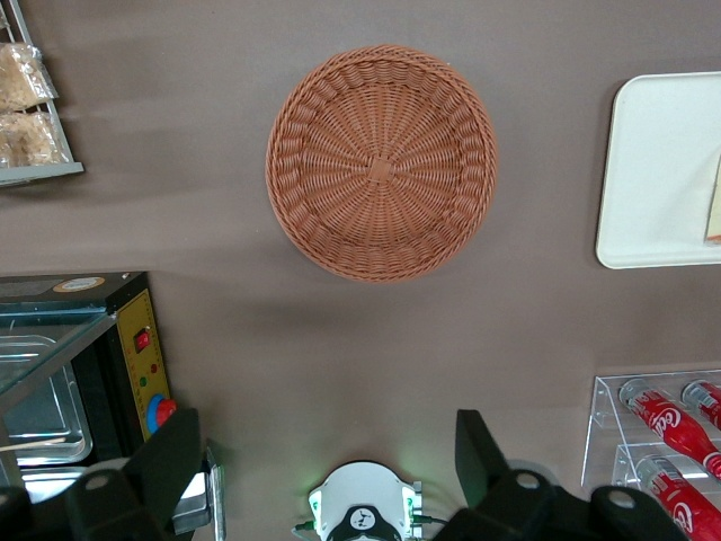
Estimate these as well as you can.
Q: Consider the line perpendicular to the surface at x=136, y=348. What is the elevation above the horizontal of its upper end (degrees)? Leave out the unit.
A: 0
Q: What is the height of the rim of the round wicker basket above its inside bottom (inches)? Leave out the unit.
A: 1.9
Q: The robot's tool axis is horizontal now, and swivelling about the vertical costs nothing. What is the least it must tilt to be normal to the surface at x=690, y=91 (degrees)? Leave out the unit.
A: 89
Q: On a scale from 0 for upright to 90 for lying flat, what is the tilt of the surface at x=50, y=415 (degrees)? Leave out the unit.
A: 89
